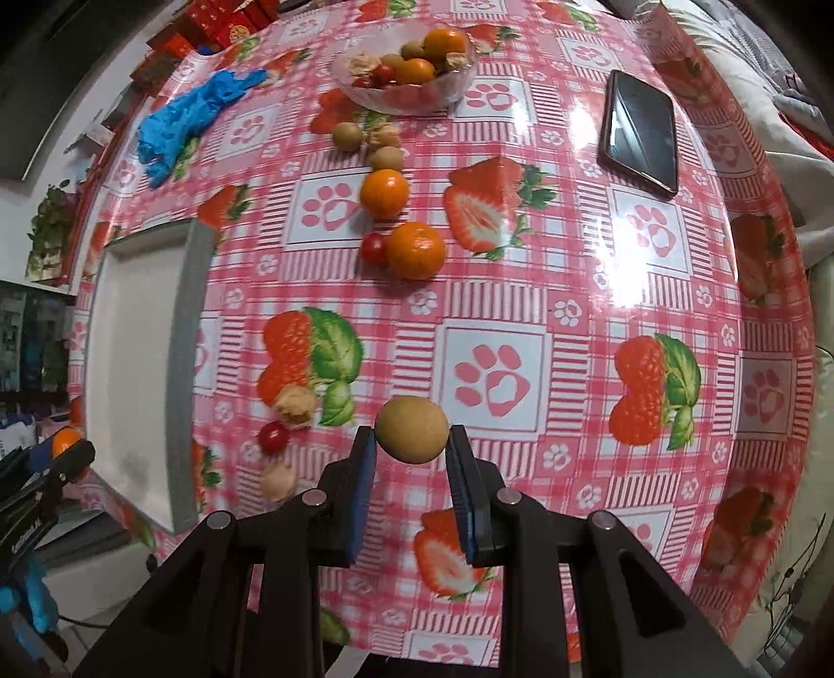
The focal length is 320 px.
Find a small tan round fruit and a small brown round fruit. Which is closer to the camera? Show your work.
Small tan round fruit: at (409, 427), depth: about 10.9 cm
Small brown round fruit: at (386, 158), depth: about 20.1 cm
Comparison: 10.9 < 20.1
Closer: small tan round fruit
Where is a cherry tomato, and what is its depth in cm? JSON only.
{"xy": [273, 436], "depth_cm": 20.8}
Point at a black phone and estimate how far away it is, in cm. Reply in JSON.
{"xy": [638, 140], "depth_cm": 17.7}
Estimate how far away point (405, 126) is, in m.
0.225
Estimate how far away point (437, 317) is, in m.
0.210
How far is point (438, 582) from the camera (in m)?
0.194
